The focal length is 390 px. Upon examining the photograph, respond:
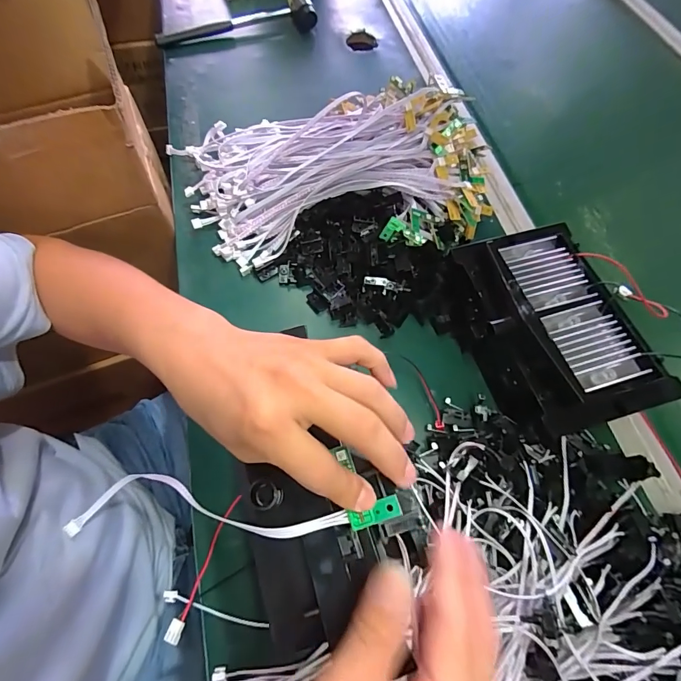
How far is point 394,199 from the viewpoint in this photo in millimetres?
455

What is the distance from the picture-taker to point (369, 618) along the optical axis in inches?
7.57

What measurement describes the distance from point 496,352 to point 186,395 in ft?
0.916

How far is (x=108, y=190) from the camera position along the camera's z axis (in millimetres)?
359

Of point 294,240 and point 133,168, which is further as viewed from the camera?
point 294,240

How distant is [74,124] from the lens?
11.74 inches

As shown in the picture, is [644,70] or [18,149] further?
[644,70]

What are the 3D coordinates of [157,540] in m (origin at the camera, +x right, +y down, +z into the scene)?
(-0.209, 0.222, 0.449)

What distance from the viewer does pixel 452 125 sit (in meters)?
0.454

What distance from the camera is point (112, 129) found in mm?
313

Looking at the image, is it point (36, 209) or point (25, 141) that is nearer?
point (25, 141)

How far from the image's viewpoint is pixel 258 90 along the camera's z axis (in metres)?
0.566

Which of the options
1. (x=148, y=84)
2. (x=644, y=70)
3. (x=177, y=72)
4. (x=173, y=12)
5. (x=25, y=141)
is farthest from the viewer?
(x=148, y=84)

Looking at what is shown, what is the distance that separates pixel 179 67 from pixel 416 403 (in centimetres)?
61.1

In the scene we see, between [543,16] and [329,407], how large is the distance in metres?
1.159

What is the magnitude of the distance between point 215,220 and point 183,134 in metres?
0.183

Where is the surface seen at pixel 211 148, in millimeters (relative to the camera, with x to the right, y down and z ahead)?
(-167, -246, 464)

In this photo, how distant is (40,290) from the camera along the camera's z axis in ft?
0.936

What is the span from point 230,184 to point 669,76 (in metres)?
1.031

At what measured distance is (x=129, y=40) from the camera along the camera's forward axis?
923 mm

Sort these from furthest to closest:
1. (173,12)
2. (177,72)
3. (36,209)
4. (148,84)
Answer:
(148,84), (173,12), (177,72), (36,209)

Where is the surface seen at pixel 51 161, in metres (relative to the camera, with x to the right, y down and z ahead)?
(-0.262, -0.162, 0.316)

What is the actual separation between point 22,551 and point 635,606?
17.39 inches
